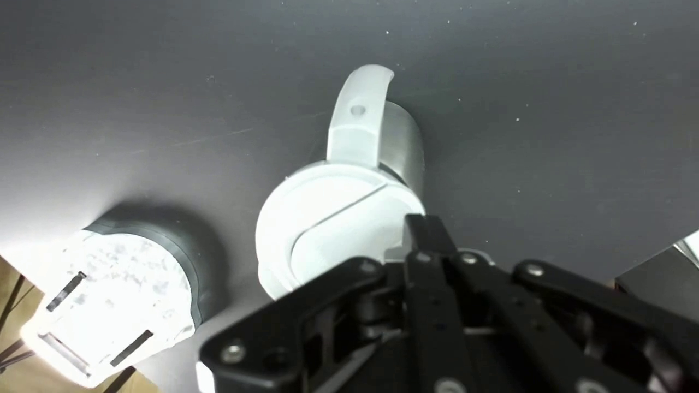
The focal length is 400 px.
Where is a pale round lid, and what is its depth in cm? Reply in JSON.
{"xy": [336, 209], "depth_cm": 18.9}
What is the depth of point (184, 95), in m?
0.43
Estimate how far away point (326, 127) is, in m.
0.42
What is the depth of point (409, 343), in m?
0.09
